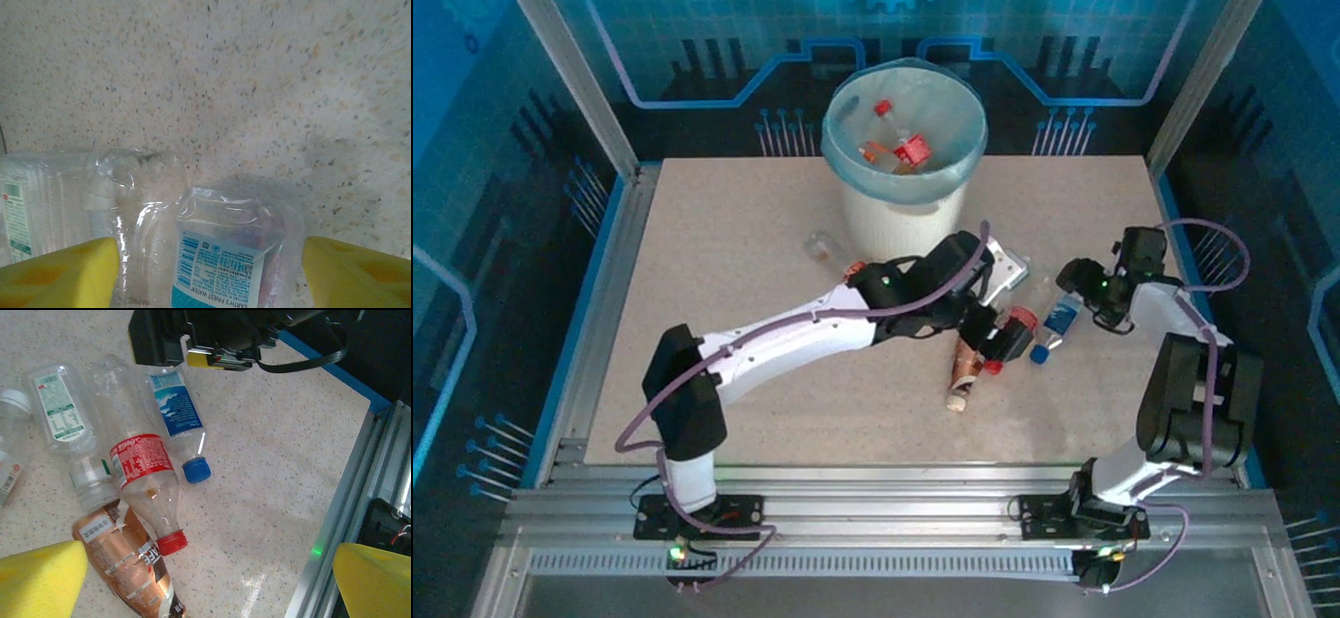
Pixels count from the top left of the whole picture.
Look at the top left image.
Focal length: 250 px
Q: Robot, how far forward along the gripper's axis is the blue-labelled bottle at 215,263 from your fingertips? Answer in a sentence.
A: The axial distance from the jaws to the blue-labelled bottle at 215,263 is 0.008 m.
